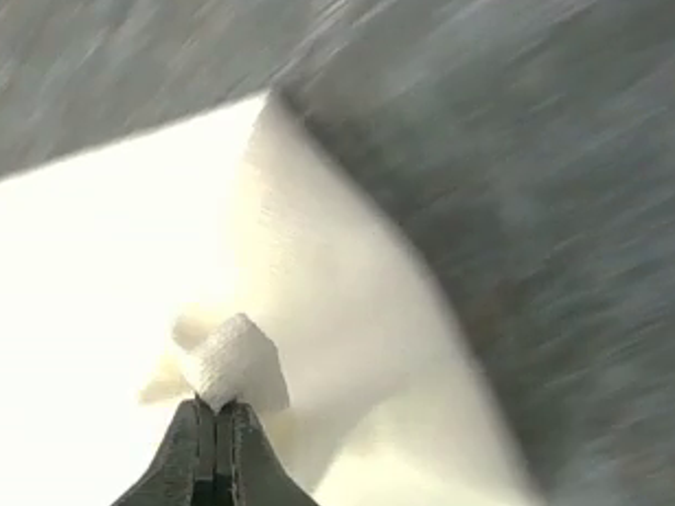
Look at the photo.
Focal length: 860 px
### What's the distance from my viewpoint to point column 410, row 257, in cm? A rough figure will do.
19

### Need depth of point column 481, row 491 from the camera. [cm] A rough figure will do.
18

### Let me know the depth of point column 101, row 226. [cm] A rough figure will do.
23

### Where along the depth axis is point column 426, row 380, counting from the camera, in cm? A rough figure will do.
18

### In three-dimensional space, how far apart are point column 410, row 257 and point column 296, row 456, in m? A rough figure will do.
0.05

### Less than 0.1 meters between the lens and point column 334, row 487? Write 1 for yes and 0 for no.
0

